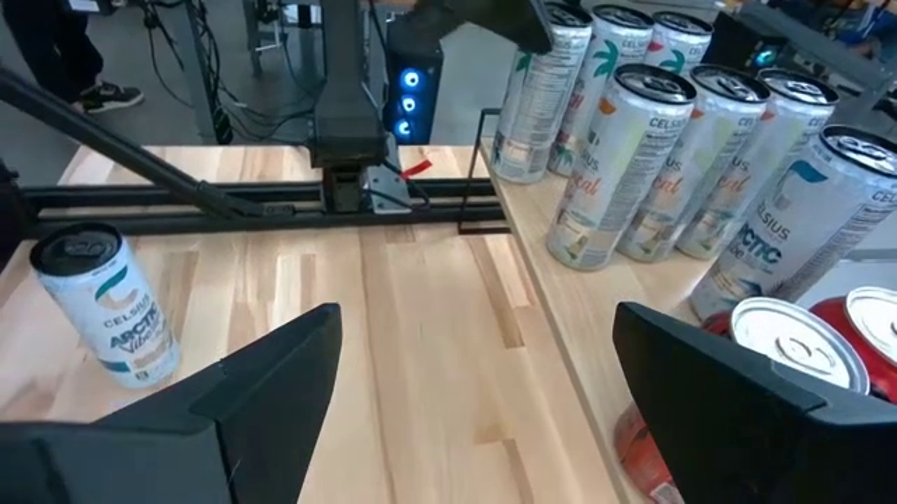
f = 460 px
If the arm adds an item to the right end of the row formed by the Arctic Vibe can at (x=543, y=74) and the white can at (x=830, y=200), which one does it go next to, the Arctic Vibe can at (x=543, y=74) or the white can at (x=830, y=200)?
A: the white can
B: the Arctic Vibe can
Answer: A
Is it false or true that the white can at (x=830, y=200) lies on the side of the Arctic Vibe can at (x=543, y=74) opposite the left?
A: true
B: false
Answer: A
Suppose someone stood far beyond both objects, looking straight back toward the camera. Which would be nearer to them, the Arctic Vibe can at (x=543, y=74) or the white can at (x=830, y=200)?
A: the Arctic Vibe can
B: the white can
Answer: A
